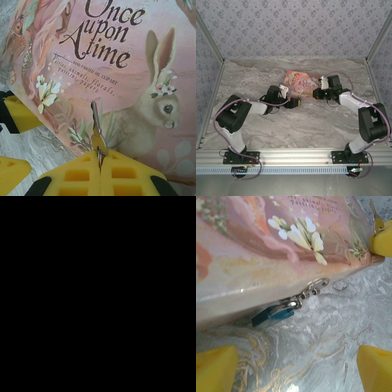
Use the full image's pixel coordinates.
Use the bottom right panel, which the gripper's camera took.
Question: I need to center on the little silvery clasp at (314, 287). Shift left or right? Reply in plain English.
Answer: With respect to the fingers, the little silvery clasp at (314, 287) is located on the right.

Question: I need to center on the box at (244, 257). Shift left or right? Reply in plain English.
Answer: With respect to the fingers, the box at (244, 257) is located on the left.

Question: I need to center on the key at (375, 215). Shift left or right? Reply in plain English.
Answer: With respect to the fingers, the key at (375, 215) is located on the right.

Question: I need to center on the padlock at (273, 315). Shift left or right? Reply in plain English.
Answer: With respect to the fingers, the padlock at (273, 315) is located on the left.

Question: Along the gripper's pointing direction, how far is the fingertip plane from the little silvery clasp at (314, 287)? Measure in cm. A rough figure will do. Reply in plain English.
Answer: The little silvery clasp at (314, 287) lies ahead of the gripper tips, along the gripper axis, by 2 cm.

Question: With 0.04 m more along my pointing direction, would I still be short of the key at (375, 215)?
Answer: Yes

